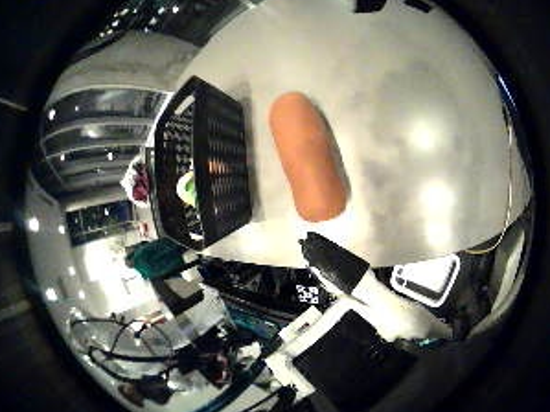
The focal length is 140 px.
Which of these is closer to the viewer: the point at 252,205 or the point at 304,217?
The point at 304,217
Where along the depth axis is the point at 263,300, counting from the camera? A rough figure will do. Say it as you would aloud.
Thirty-three centimetres
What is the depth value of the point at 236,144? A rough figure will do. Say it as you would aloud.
Twenty-nine centimetres
